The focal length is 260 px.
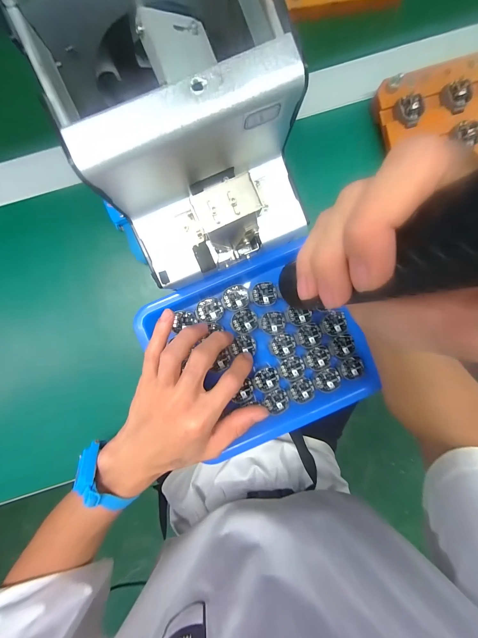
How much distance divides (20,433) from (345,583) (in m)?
0.51

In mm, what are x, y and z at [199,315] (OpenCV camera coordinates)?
(-41, -3, 261)

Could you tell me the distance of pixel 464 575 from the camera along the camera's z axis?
183 millimetres

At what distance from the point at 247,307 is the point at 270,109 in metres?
0.16

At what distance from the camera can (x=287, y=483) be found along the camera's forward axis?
42.8 centimetres

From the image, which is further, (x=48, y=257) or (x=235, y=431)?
(x=48, y=257)

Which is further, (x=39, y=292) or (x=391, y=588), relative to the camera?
(x=39, y=292)

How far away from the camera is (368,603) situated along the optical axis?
0.19 m

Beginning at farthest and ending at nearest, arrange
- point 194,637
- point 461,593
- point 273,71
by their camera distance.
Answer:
point 194,637, point 461,593, point 273,71

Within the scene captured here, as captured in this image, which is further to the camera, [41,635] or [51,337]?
[51,337]

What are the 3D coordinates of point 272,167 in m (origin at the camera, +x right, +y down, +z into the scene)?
(0.025, -0.111, 0.187)

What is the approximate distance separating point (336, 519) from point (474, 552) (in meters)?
0.11

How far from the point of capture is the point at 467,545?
191 millimetres

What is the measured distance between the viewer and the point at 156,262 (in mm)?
189

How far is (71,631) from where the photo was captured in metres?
0.21

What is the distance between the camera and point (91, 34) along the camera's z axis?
0.472ft

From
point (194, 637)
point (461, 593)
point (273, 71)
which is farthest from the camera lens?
point (194, 637)

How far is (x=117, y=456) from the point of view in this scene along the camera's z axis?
22.7 cm

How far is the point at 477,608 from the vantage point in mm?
168

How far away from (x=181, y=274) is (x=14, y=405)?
452 millimetres

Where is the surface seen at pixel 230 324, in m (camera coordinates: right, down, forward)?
(-0.008, 0.006, 0.262)

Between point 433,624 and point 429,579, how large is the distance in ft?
0.09

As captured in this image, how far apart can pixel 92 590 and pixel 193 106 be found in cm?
39.4
